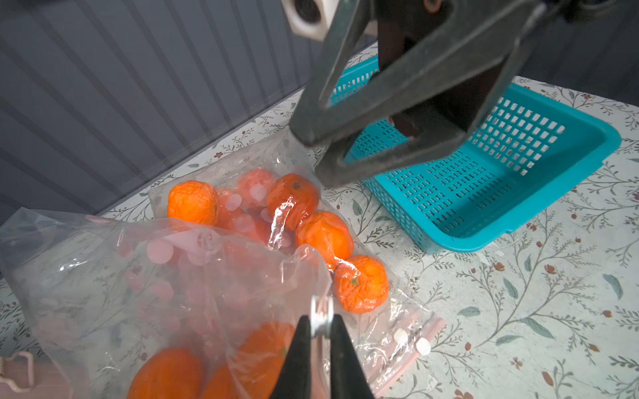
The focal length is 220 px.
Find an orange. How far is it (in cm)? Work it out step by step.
Location: (322, 231)
Edges: (304, 220), (350, 255)
Size in the image = √((350 − 304)² + (255 − 220)²) = 58 px
Real size ≈ 6.9 cm
Depth = focal length × real size / size in the image = 220 × 6.9 / 58 = 26.2 cm
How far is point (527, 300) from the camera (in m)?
0.27
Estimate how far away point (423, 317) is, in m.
0.27
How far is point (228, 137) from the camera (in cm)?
53.4
